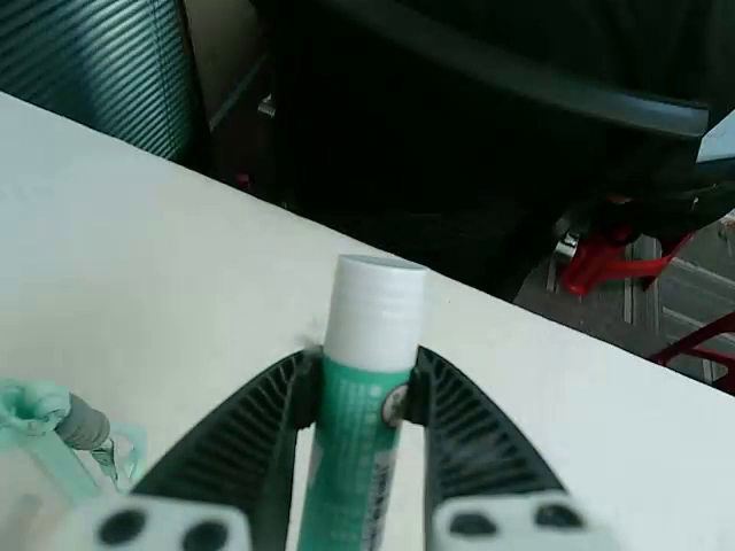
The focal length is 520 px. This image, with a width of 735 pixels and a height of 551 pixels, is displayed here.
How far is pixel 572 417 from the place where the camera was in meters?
0.445

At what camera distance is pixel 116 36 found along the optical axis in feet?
3.104

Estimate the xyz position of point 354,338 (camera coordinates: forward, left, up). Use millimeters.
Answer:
(126, 6, -15)

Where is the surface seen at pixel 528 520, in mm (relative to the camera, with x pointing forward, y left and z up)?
(76, -22, -36)

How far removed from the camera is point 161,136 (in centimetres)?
115.2

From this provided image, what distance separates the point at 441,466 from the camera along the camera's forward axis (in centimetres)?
9.2

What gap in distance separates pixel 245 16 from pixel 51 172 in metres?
0.889

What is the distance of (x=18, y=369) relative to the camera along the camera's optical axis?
0.373m

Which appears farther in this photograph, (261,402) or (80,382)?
(80,382)

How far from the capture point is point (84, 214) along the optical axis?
45.8 cm

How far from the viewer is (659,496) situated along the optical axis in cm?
42.0

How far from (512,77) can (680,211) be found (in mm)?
933

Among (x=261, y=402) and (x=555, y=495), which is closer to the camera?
(x=555, y=495)

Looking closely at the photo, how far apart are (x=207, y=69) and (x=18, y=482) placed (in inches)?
39.06

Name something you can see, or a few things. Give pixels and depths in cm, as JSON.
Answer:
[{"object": "dark chair", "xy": [482, 105], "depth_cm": 49.6}, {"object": "green glue stick", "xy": [364, 346], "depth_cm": 12.6}]

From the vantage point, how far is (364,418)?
0.412 ft

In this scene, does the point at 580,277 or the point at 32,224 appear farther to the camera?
the point at 580,277

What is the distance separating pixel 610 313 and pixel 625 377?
1048 mm
